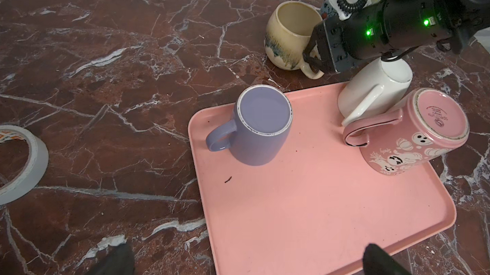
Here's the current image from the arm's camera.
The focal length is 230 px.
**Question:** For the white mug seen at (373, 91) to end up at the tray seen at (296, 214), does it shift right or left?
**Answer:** Left

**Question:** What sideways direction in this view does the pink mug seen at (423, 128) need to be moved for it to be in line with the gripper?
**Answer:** Left

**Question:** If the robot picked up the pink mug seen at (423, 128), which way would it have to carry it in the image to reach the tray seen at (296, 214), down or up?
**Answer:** Down

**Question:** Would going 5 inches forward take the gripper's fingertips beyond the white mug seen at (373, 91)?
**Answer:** No

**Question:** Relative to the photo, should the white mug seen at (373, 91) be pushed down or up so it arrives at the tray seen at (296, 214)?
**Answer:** Down

